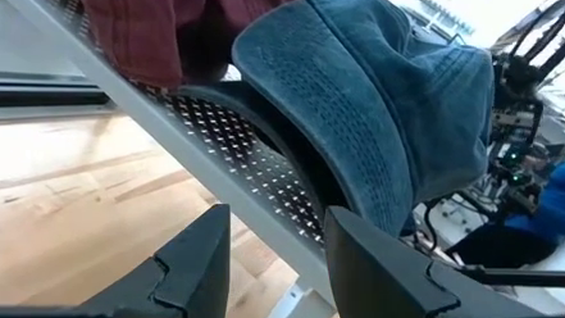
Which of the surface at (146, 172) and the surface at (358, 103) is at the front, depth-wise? surface at (358, 103)
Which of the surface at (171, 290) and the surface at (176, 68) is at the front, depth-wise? surface at (171, 290)
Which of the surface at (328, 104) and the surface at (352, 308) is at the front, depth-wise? surface at (352, 308)
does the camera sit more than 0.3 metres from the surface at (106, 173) yes
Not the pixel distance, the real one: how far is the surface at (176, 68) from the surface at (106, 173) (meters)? 0.192
